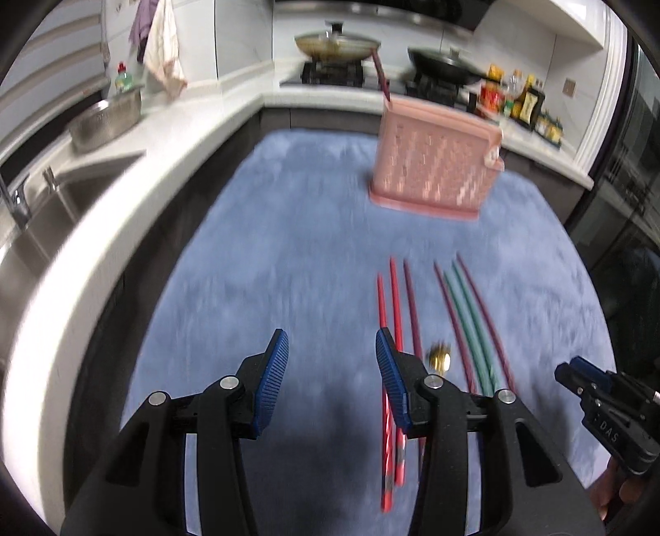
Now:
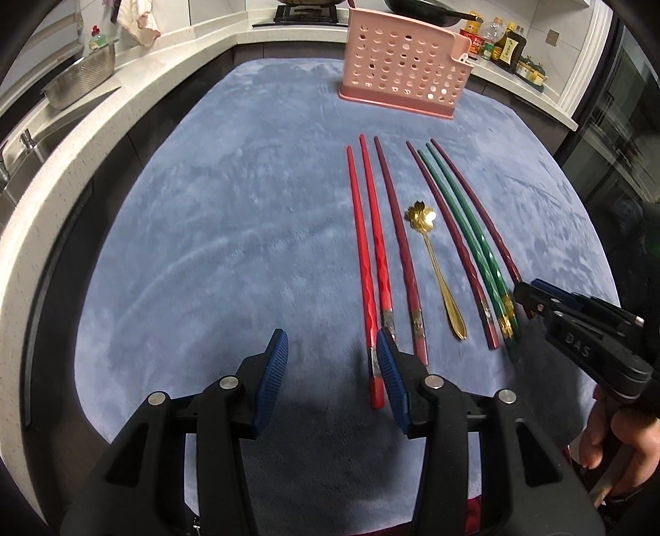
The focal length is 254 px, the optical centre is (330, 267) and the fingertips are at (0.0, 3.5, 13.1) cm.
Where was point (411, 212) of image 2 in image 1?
[431, 355]
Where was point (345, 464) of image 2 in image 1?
out of view
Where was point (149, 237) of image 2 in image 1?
[191, 359]
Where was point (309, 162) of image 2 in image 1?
[341, 294]
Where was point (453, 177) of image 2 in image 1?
[474, 302]
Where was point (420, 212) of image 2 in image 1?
[439, 355]
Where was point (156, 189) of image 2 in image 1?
[192, 303]
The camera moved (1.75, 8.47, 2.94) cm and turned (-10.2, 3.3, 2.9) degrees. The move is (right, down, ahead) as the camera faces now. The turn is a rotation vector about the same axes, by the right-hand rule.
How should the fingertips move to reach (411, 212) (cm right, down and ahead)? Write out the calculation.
Same point in image 1: (431, 355)
Lens distortion: too large to triangulate
Estimated depth ≈ 20.5 cm
Right of the camera ≈ 6.8 cm
Down from the camera ≈ -4.6 cm
From the fingertips = (right, down, depth) - fingertips = (6.8, -4.6, 20.5) - (0.0, 3.5, 13.1) = (6.8, -8.1, 7.4) cm
Between the fingers? no
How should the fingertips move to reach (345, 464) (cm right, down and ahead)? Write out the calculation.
Same point in image 1: out of view, so can't triangulate
Estimated depth ≈ 12.2 cm
Right of the camera ≈ 0.9 cm
Down from the camera ≈ 12.2 cm
From the fingertips = (right, down, depth) - fingertips = (0.9, 12.2, 12.2) - (0.0, 3.5, 13.1) = (0.9, 8.7, -0.9) cm
Between the fingers? no
